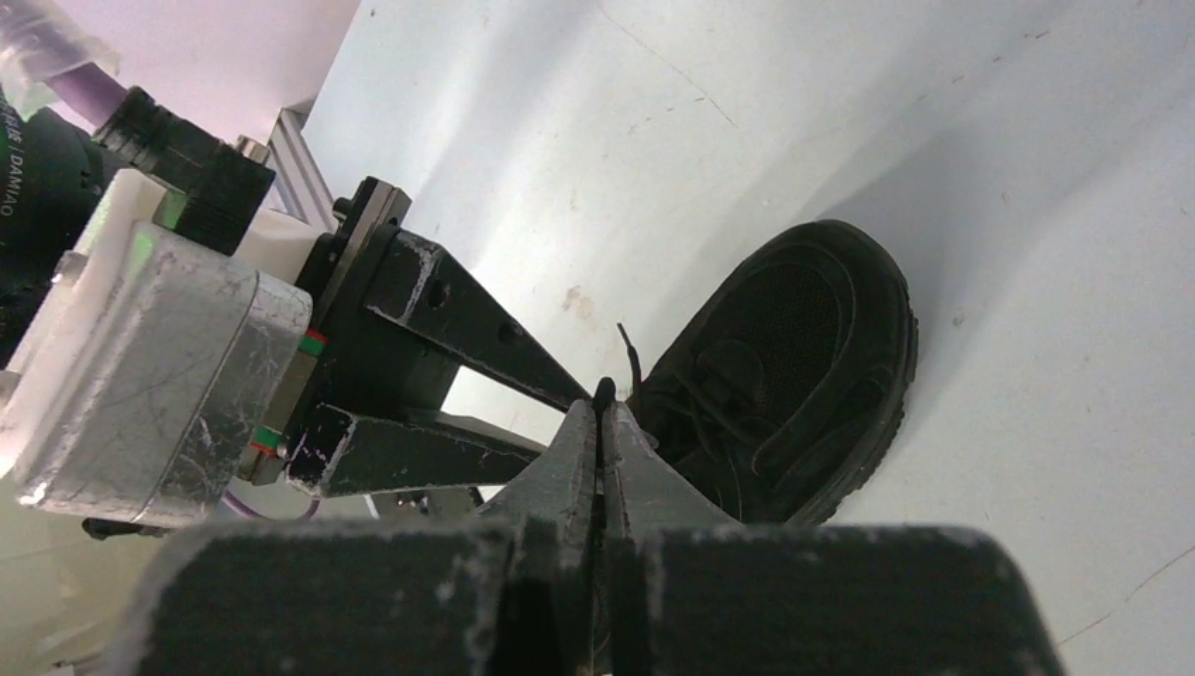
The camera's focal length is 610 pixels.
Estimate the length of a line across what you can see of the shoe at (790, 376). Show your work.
Physical span ≈ 11.0 cm
Opposite edges: (723, 284), (865, 479)
Span in the image = √((865 − 723)² + (479 − 284)²) = 241 px
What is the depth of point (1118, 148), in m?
0.230
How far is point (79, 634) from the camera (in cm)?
160.9
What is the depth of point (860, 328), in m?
0.236
